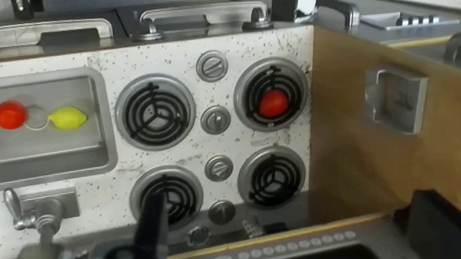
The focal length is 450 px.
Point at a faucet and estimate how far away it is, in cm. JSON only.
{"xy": [41, 219], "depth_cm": 68.7}
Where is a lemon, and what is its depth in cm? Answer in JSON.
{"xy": [68, 118], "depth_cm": 73.6}
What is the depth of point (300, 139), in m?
0.807
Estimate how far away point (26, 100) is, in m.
0.742
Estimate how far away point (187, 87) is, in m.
0.726
